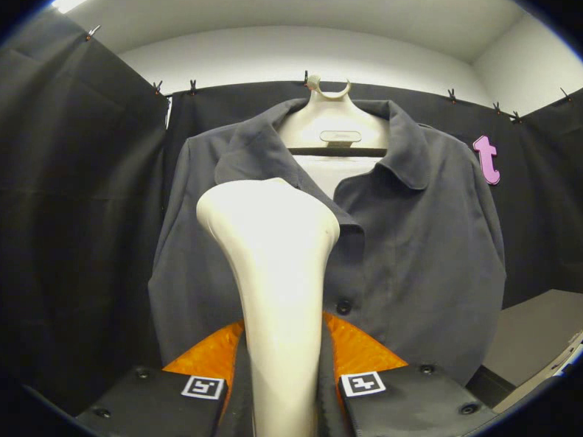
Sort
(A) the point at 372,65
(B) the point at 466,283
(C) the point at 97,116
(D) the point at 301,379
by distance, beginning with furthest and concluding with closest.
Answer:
(A) the point at 372,65, (C) the point at 97,116, (B) the point at 466,283, (D) the point at 301,379

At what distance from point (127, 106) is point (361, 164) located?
3.341 feet

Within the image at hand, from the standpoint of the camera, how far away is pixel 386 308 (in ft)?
0.783

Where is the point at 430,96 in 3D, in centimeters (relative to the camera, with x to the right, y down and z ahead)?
(77.5, -77.0, 101.3)

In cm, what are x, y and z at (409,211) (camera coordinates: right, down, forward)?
(13.6, -0.9, 25.6)

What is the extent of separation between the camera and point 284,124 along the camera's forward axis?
0.311 meters

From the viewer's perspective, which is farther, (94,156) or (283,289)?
(94,156)

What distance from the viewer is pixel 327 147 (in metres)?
0.297

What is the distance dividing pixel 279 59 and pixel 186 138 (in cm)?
121.1

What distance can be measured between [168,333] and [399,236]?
284mm

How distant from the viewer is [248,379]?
0.072 metres

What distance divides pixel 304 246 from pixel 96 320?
32.18 inches

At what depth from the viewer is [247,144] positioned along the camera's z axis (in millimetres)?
278

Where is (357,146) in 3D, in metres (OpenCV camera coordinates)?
(0.086, -0.106, 0.291)

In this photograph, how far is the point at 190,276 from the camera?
9.41 inches

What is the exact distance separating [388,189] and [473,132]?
1234 millimetres

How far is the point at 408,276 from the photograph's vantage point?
0.245 meters

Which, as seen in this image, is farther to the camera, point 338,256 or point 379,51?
point 379,51

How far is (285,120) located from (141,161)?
0.863 meters

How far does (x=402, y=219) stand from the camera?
255 millimetres

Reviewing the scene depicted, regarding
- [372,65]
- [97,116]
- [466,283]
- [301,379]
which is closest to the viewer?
[301,379]

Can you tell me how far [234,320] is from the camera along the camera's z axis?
0.774 feet
